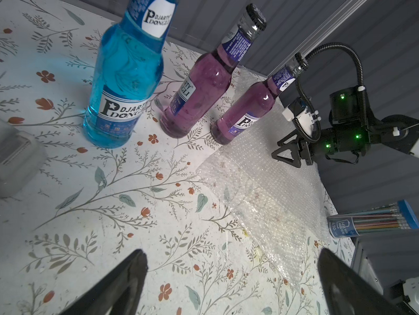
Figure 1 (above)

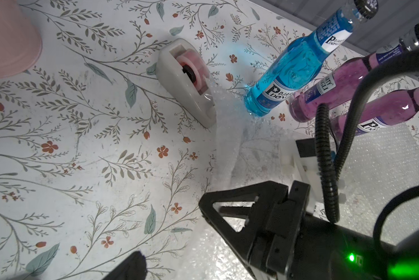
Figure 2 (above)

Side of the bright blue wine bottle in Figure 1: left.
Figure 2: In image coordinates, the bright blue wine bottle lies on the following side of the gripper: right.
